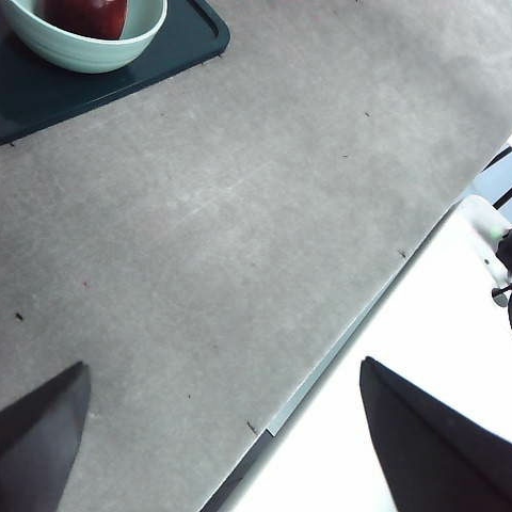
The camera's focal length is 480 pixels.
Input: Tell me whether the red apple seen at [92, 18] is above or below the gripper axis in the wrist view, and how far. (in cm)
Output: up by 10.8
Input: Tell me whether the bowl seen at [75, 52] is above or below the gripper axis in the wrist view, and how far. (in cm)
Output: up by 8.5
Input: I want to know how far the red apple seen at [92, 18] is from the camera. (in cm) Digits only.
Output: 34.5
Input: depth of the bowl seen at [75, 52]
(in cm) Digits only.
Output: 32.9
Input: Do I correct left or right to get aligned with the bowl seen at [75, 52]?
Output: left
